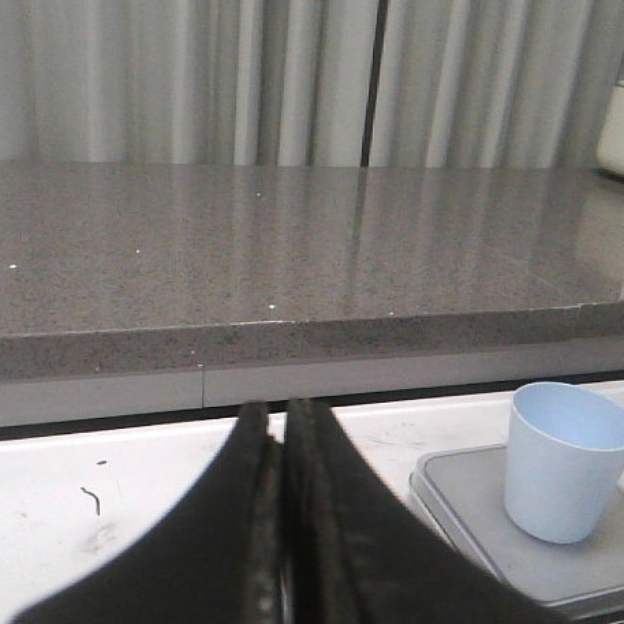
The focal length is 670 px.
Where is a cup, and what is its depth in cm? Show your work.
Position in the image: (568, 429)
Opposite edges: (535, 537), (585, 388)
Apparent size = √((585 − 535)² + (537 − 388)²) = 157 px
Physical size ≈ 10.3 cm
Depth = focal length × physical size ÷ apparent size = 670 × 10.3 ÷ 157 = 44.0 cm
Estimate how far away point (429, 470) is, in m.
0.497
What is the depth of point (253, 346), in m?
0.586
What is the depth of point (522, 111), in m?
1.322
